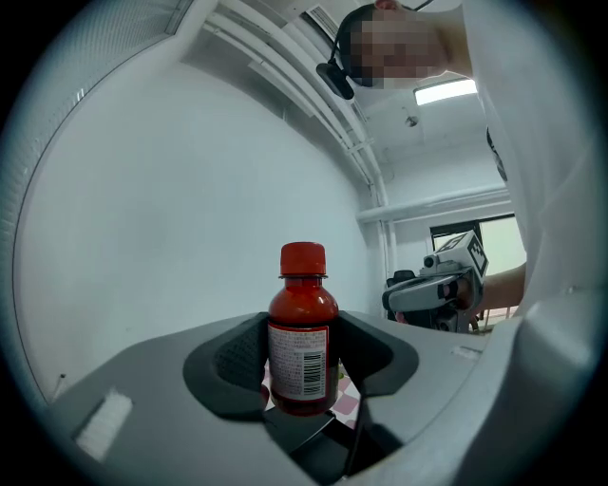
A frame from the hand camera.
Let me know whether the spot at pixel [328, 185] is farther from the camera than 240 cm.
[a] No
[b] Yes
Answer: [a]
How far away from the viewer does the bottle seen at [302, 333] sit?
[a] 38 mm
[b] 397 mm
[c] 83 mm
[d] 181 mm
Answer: [c]
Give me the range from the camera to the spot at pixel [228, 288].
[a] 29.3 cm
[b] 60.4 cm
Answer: [b]
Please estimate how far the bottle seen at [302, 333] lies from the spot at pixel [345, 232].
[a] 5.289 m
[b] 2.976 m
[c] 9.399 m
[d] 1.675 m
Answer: [d]
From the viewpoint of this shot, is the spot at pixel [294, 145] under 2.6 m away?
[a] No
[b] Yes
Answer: [b]
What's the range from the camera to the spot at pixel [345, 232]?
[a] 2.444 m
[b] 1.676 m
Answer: [b]
